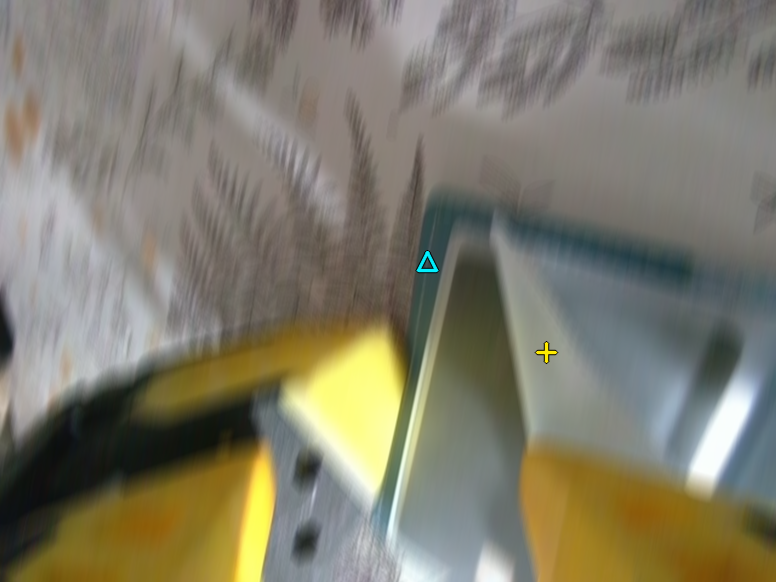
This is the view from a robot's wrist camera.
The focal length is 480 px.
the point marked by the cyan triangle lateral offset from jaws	right by 0.8 centimeters
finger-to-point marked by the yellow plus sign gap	3.8 centimeters
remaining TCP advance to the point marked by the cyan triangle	4.4 centimeters
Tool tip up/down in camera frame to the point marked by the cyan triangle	up
